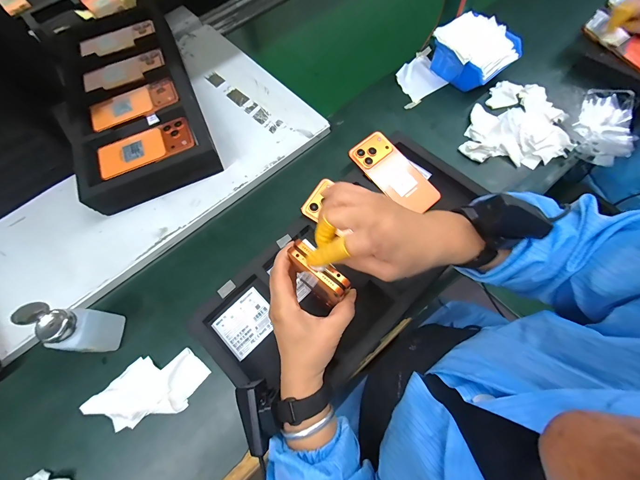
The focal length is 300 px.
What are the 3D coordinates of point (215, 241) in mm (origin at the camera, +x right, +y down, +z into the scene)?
(-174, 2, 498)

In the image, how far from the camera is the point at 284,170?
548 mm

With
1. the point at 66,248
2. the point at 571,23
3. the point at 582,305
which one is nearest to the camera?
the point at 582,305

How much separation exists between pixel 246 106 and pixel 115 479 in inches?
25.15

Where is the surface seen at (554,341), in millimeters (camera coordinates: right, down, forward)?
(206, 89, 262)

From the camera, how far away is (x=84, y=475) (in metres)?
0.394

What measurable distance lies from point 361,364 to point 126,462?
33.6 centimetres

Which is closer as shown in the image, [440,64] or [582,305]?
[582,305]

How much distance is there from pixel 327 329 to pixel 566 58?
2.959ft

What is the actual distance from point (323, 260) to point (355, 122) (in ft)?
1.273

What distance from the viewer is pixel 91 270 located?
48.4cm

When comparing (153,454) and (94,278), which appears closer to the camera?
(153,454)

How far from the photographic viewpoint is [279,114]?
59.7cm

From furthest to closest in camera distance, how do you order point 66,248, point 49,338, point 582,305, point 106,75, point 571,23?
1. point 571,23
2. point 106,75
3. point 66,248
4. point 49,338
5. point 582,305

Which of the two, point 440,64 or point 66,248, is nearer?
point 66,248

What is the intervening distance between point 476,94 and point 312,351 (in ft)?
2.030

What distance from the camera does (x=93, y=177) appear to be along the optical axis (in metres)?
0.488

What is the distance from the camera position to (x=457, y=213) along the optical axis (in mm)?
317

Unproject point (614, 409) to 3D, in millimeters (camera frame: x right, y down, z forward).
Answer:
(185, 106, 187)

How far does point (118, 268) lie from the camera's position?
484 mm

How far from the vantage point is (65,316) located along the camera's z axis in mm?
378

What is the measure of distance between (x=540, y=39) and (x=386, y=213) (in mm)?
822

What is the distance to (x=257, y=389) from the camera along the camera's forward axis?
334mm
